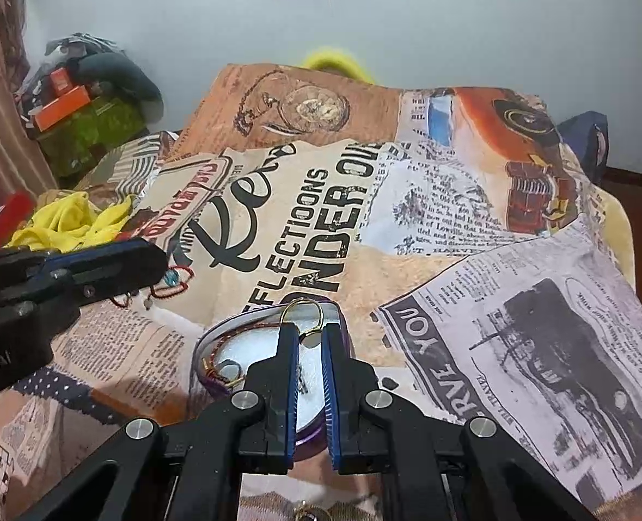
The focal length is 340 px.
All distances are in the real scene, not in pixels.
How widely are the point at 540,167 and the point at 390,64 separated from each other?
98.3cm

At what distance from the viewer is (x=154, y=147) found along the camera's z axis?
0.94m

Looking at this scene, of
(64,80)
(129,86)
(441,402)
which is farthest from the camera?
(129,86)

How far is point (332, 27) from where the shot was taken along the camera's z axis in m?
1.11

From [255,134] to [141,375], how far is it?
43.6 cm

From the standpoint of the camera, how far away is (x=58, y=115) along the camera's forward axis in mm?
1038

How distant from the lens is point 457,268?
25.5 cm

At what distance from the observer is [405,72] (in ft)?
3.90

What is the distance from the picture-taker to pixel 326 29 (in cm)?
112.0

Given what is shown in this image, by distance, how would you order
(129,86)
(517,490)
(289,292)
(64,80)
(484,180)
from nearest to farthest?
(517,490) → (289,292) → (484,180) → (64,80) → (129,86)

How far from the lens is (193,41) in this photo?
1219 millimetres

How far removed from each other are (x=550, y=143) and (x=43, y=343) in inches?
27.59

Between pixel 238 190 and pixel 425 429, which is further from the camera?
pixel 238 190

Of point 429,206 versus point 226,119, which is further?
point 226,119

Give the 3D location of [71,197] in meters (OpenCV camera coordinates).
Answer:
(-0.527, -0.133, 0.562)

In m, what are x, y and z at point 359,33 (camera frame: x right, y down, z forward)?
(0.163, -0.895, 1.110)

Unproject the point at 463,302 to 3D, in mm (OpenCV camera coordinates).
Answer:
(104, 31, 230)

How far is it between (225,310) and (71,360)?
135 mm

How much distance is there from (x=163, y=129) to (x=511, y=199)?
1776 millimetres

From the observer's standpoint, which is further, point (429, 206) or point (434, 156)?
point (434, 156)

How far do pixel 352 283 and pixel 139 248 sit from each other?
177 mm

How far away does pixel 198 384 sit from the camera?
0.698ft

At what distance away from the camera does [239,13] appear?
43.56 inches
